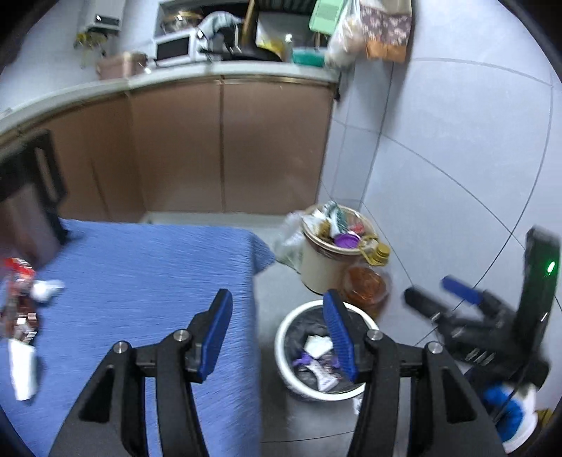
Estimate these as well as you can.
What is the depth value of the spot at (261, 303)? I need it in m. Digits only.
0.781
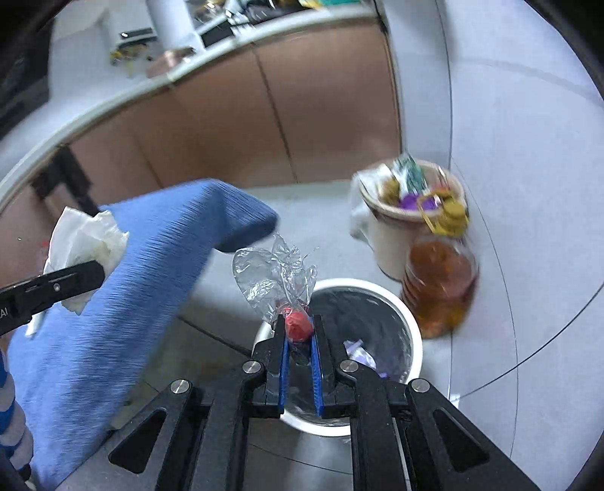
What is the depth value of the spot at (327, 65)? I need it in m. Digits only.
0.560
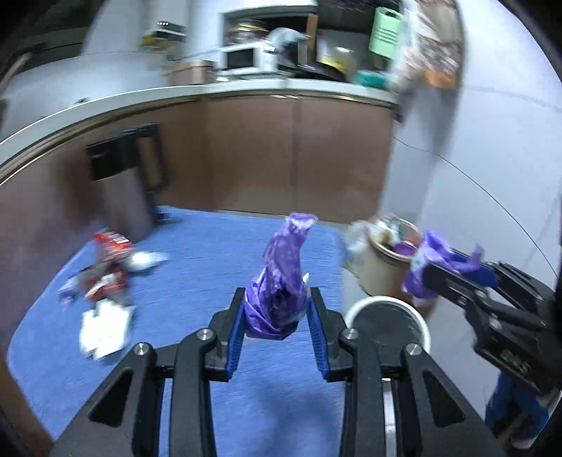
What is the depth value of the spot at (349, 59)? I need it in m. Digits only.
0.955
